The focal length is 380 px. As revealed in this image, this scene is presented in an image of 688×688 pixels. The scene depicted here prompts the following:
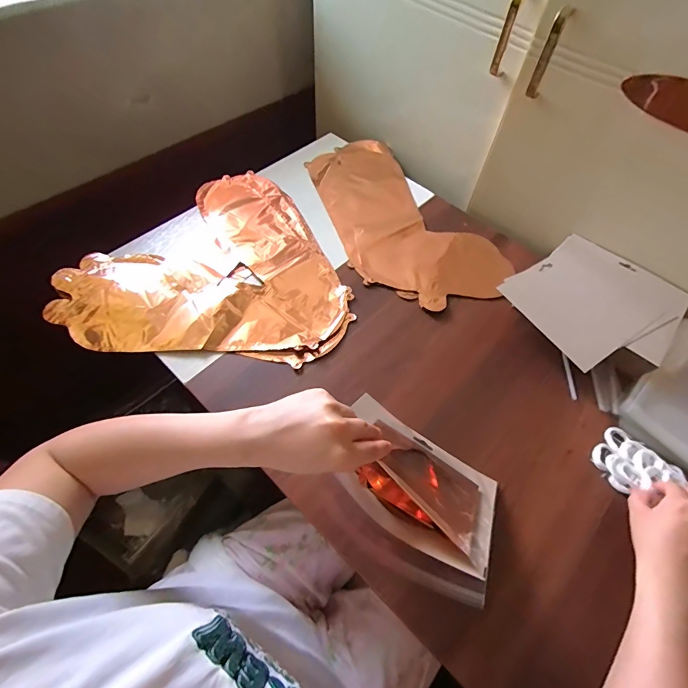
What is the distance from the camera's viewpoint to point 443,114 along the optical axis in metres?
0.848

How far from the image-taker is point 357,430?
328mm

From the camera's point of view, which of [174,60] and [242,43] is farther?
[242,43]

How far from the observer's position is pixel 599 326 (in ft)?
1.786

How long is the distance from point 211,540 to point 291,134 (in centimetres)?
100.5

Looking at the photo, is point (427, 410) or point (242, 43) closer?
point (427, 410)

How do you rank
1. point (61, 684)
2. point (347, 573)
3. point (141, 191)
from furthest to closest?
point (141, 191), point (347, 573), point (61, 684)

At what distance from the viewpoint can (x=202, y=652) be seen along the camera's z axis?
0.258 meters

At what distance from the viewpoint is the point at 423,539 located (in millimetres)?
353

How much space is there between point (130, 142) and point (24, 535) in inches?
36.78

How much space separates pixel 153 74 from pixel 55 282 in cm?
54.2

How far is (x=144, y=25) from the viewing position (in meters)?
0.718

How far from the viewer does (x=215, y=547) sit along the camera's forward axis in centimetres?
56.7

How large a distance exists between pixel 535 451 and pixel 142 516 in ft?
2.836

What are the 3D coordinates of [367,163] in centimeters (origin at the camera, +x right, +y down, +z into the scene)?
(4.9, -37.8, 80.5)

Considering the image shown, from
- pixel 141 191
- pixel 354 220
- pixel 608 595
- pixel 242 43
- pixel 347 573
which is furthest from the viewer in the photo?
pixel 242 43

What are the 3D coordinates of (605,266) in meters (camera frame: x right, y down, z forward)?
(0.413, -0.122, 0.606)

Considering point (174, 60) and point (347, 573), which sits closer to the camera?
point (347, 573)

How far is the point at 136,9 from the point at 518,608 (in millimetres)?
1066

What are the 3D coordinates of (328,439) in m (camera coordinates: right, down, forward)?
(-0.013, 0.076, 0.305)

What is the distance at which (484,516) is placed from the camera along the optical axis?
0.395 metres

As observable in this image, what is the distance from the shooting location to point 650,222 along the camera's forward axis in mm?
745

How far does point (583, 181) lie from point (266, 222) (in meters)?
0.632
